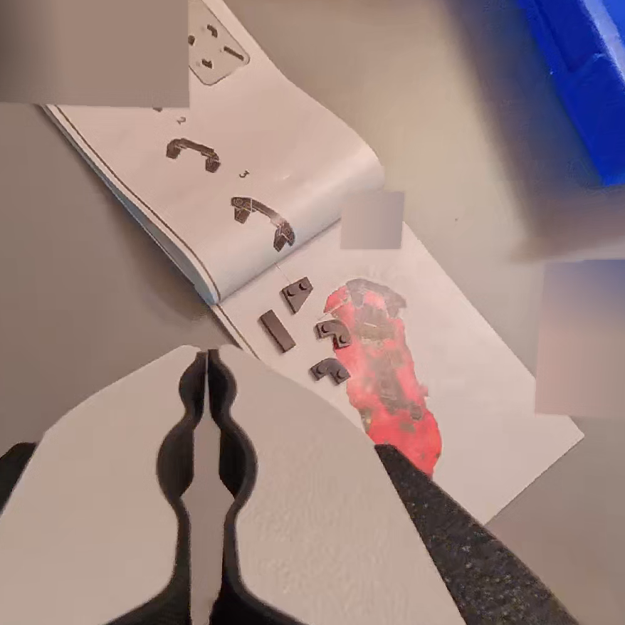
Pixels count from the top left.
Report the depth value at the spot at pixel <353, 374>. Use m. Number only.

0.322

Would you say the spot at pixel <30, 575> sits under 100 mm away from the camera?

Yes.

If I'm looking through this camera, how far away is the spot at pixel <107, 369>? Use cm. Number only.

28.6

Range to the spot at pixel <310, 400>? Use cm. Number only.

10.8

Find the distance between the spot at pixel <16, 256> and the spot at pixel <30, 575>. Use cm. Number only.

26.9

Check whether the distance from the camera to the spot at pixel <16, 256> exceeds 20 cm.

Yes.

